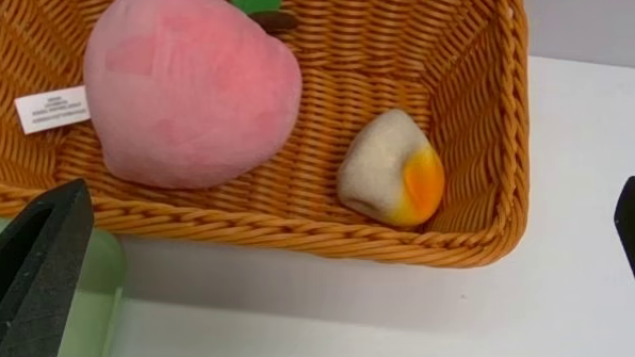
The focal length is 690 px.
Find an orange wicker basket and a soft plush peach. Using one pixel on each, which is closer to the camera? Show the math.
Orange wicker basket: pixel (407, 41), depth ≈ 43.6 cm
Soft plush peach: pixel (189, 75), depth ≈ 34.6 cm
Compare the depths: 34.6 < 43.6
Closer: soft plush peach
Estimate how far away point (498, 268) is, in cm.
41.9
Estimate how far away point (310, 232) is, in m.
0.324
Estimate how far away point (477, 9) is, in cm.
40.3
